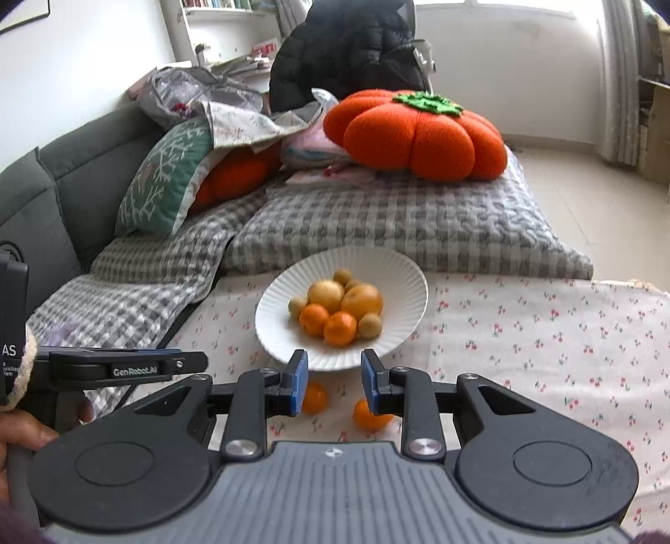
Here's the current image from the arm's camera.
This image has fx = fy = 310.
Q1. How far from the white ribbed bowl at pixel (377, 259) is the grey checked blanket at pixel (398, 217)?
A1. 7.9 centimetres

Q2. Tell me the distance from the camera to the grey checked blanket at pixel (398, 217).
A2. 45.1 centimetres

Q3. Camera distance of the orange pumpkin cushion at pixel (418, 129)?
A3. 45.4 centimetres

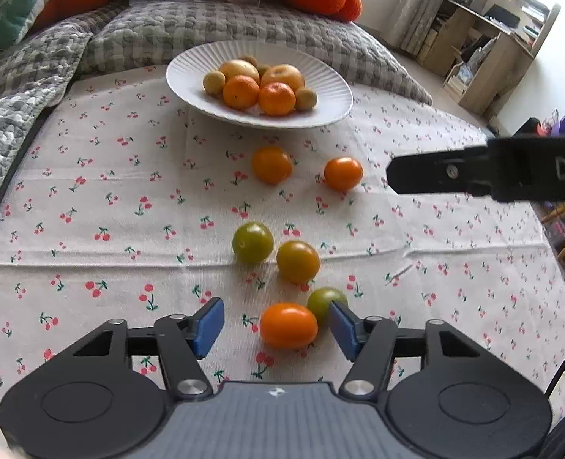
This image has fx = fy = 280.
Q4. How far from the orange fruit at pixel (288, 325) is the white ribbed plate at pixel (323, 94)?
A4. 27.1 centimetres

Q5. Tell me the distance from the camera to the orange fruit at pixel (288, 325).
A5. 16.1 centimetres

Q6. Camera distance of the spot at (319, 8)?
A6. 40.4 centimetres

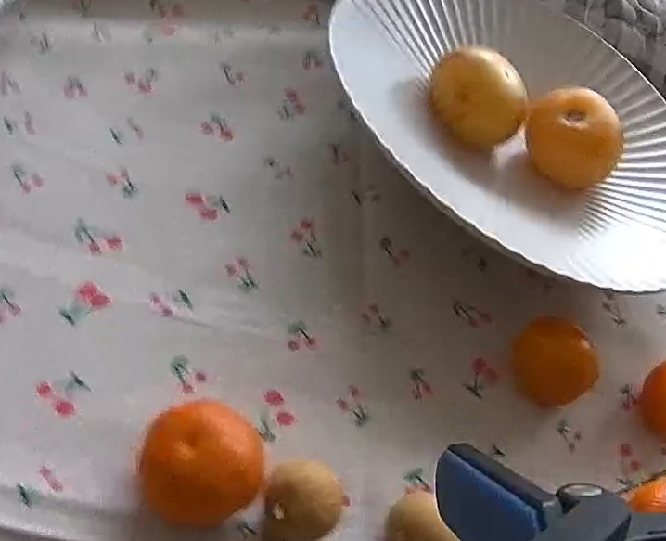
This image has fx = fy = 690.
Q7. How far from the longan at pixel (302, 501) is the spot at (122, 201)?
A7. 13.6 centimetres

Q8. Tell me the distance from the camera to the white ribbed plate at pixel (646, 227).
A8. 31.2 centimetres

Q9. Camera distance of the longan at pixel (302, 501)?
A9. 19.5 centimetres

